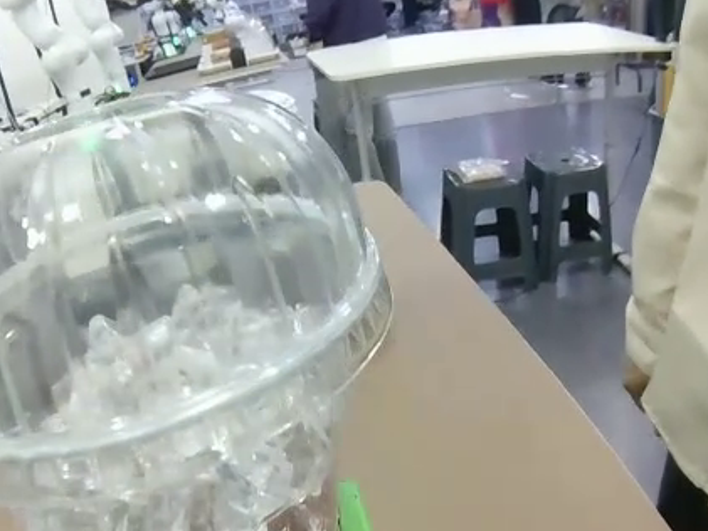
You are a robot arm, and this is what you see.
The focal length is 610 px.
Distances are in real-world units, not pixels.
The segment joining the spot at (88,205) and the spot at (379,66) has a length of 1.76 meters.
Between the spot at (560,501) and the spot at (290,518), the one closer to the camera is the spot at (290,518).
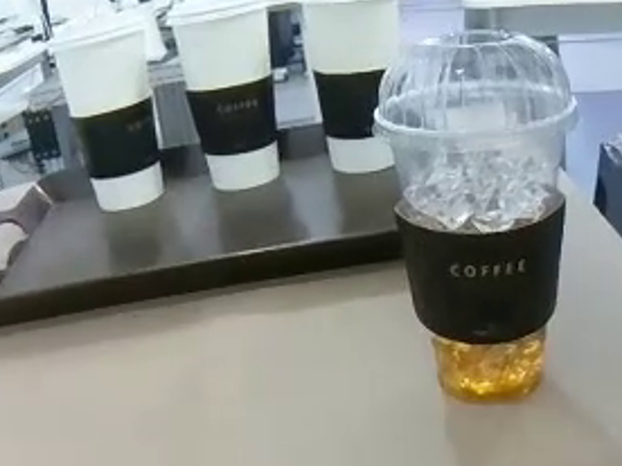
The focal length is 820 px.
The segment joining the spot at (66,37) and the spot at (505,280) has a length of 0.49 meters.
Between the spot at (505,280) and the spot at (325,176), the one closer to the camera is the spot at (505,280).
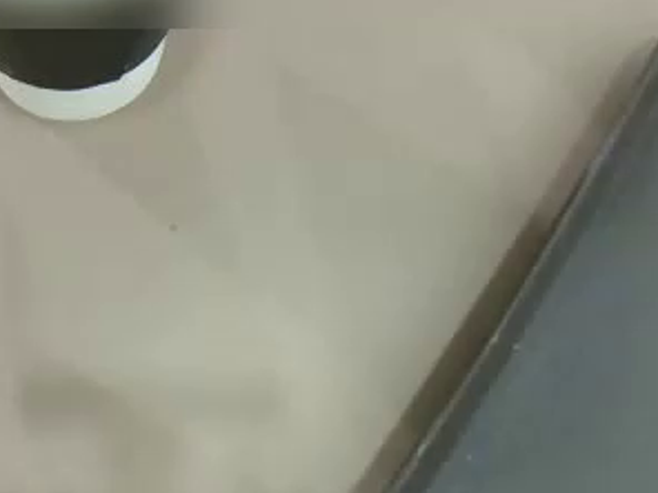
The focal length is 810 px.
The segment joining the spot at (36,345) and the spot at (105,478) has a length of 0.05 meters.
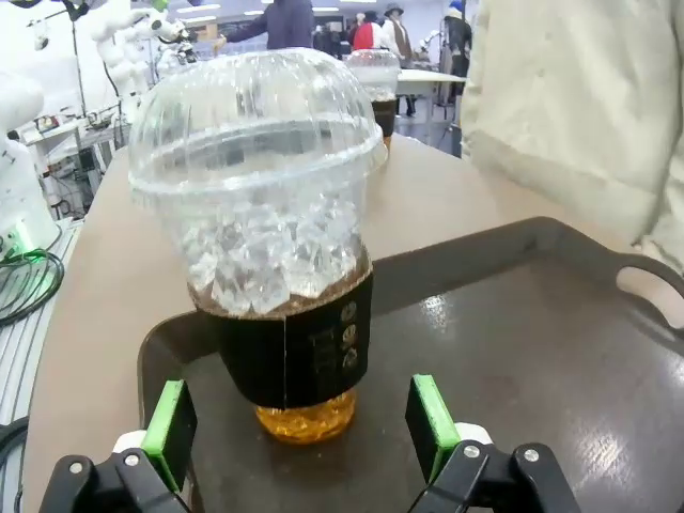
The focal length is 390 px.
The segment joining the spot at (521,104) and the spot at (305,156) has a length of 0.57 meters.
